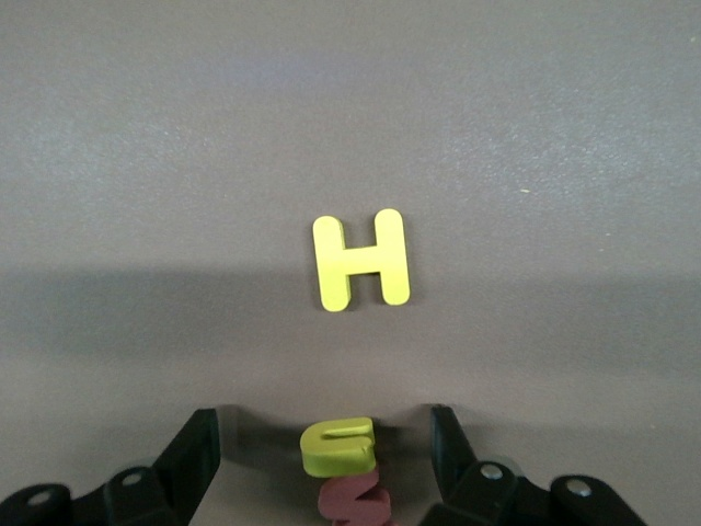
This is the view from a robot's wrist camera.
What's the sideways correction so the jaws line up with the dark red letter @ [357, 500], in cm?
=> right: 1.2 centimetres
